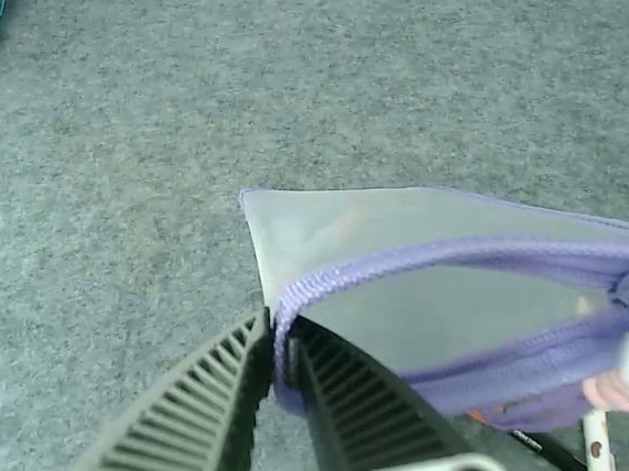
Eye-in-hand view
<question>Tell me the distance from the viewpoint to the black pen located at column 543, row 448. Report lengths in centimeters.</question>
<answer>Approximately 25.5 centimeters.</answer>
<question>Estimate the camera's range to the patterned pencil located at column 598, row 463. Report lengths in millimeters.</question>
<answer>251 millimeters or so.</answer>
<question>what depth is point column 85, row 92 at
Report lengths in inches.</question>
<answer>Point column 85, row 92 sits about 13.7 inches away.</answer>
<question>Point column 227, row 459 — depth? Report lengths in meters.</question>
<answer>The camera is 0.084 meters from point column 227, row 459.</answer>
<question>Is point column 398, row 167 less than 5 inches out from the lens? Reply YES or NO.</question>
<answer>NO.</answer>
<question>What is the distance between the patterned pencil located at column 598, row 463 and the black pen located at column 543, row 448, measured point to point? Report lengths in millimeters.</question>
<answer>Best guess: 27 millimeters.</answer>
